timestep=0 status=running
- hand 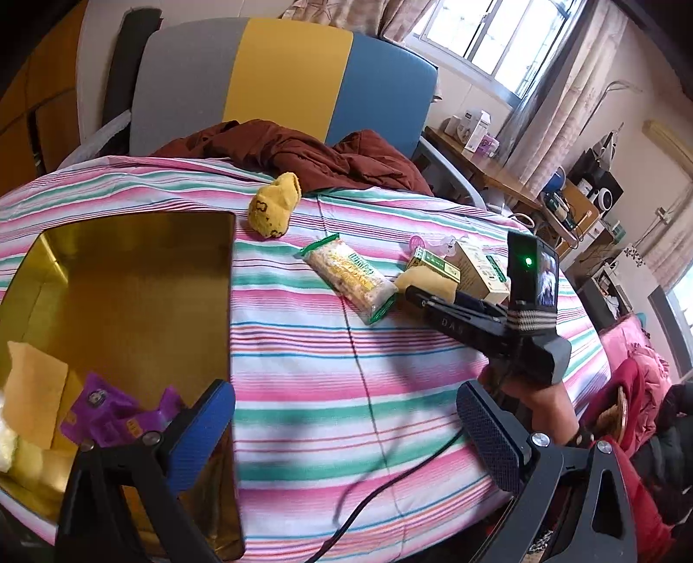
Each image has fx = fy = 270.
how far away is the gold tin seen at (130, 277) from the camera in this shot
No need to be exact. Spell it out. twenty-one centimetres
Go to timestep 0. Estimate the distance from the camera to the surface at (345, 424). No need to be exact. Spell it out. twenty centimetres
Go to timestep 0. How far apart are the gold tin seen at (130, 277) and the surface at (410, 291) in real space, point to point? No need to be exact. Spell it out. thirty centimetres
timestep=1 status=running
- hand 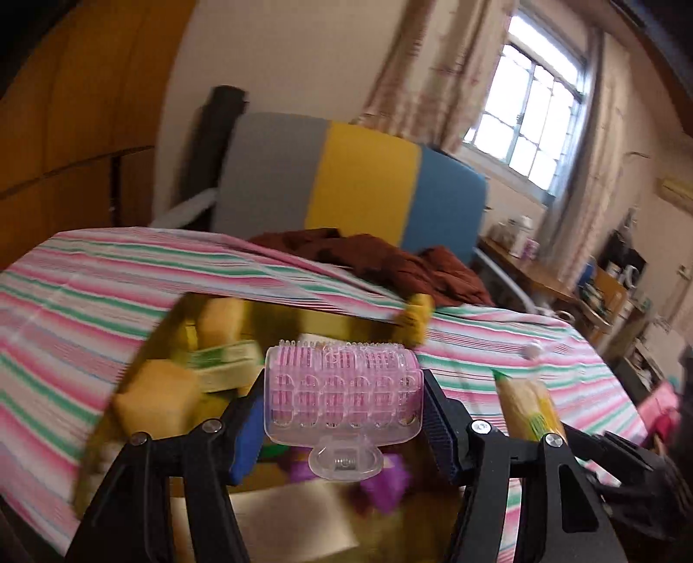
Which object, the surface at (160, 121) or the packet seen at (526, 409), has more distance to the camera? the surface at (160, 121)
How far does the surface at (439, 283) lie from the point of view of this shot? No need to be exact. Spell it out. fifty-five centimetres
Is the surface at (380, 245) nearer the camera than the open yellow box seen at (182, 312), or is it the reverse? the open yellow box seen at (182, 312)
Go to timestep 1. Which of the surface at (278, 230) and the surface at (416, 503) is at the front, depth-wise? the surface at (416, 503)
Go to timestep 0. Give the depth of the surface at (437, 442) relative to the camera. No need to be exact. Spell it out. twenty-one centimetres
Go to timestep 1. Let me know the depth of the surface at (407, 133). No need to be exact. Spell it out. one hundred one centimetres
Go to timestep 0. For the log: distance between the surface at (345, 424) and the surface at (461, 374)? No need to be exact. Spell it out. fifteen centimetres
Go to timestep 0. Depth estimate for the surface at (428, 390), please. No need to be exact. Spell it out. twenty-four centimetres
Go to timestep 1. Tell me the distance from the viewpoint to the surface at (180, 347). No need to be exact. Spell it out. twenty-six centimetres
